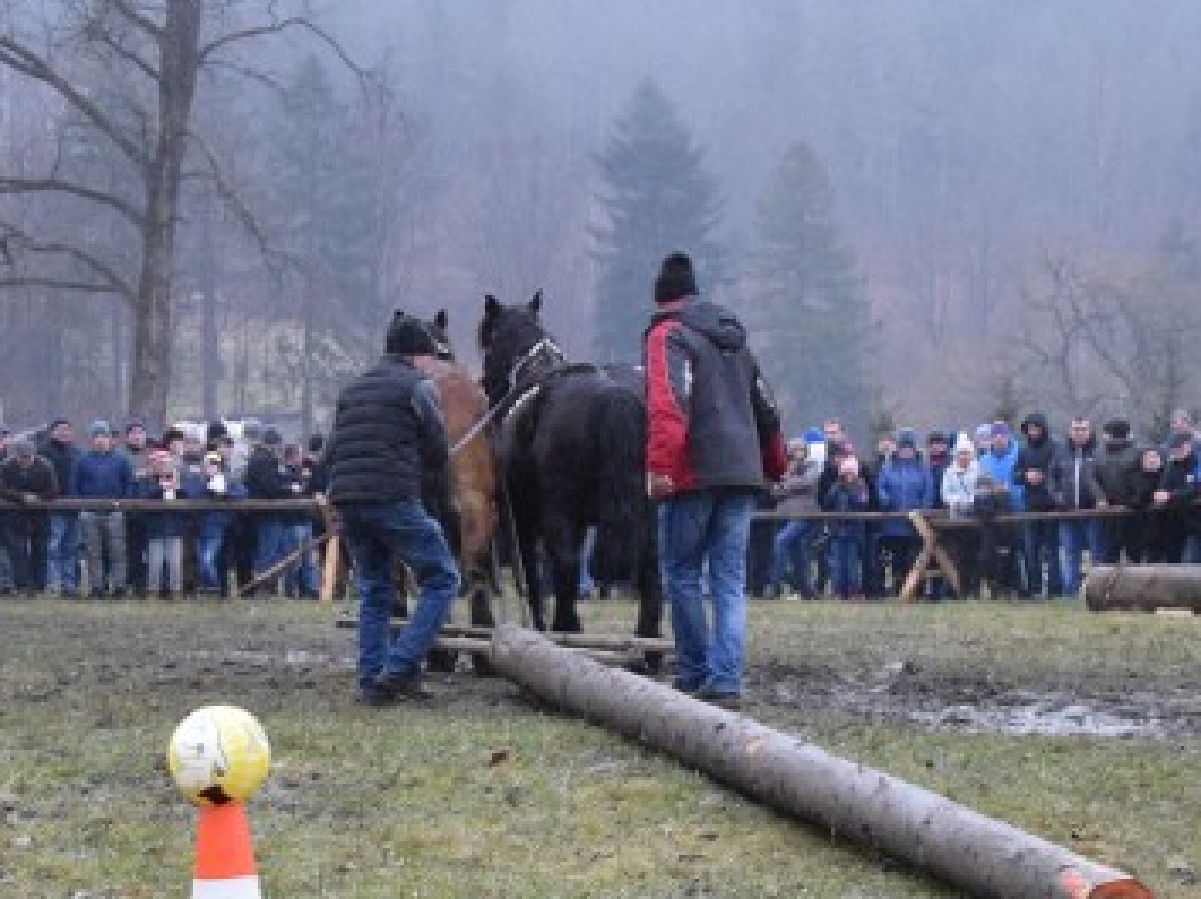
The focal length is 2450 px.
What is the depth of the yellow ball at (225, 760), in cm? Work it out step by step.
Endpoints: (165, 753), (272, 753)
Actual size ≈ 16.6 cm
Size in the image = 272 - 165 = 107 px
Depth = focal length × actual size / size in the image = 2450 × 16.6 / 107 = 380.1 cm
